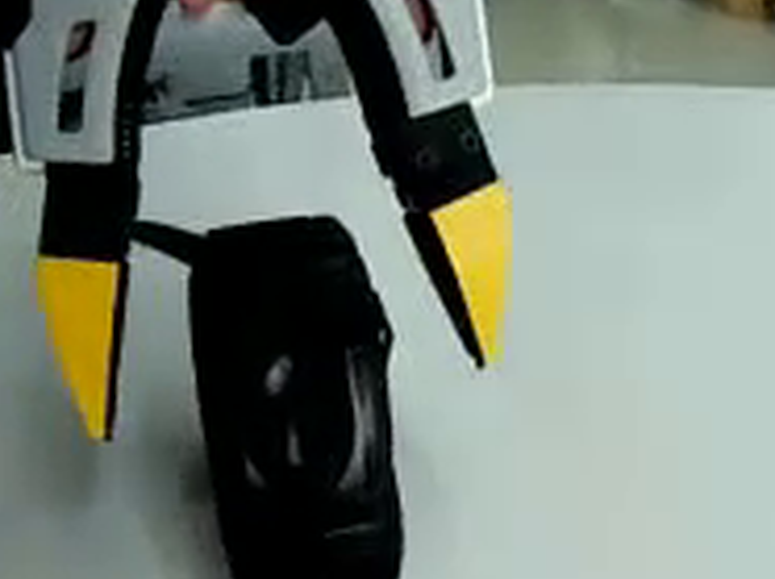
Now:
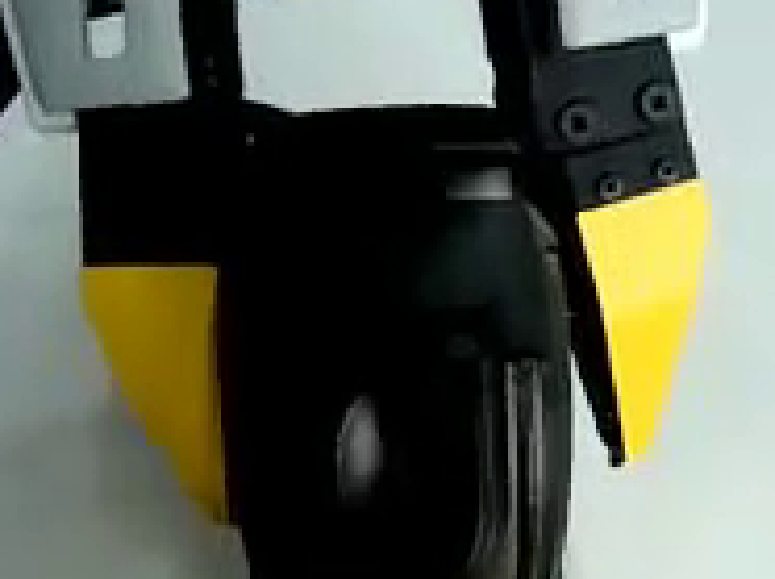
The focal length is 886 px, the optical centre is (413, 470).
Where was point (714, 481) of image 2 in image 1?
[506, 446]
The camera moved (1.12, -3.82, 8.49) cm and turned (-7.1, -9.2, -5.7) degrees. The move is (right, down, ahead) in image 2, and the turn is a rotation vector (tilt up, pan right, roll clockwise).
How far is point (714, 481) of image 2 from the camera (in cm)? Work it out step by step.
Same point in image 1: (506, 446)
Lens distortion: too large to triangulate
Depth: about 18.1 cm
